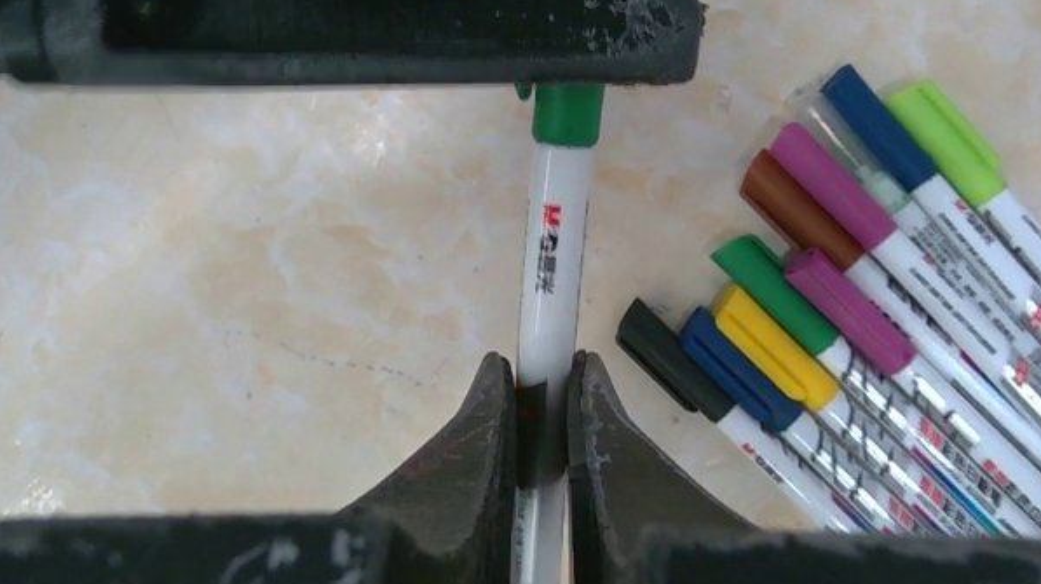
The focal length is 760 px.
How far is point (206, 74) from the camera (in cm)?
8.5
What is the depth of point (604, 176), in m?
0.234
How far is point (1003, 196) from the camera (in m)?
0.209
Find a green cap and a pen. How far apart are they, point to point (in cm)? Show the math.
Green cap: at (963, 156), depth ≈ 21.1 cm
Pen: at (932, 117), depth ≈ 21.3 cm
Offset in the image plane ≈ 1.4 cm
Depth offset = 21.3 - 21.1 = 0.2 cm
Distance = sqrt(offset in the image plane^2 + depth offset^2) = sqrt(1.4^2 + 0.2^2) = 1.4 cm
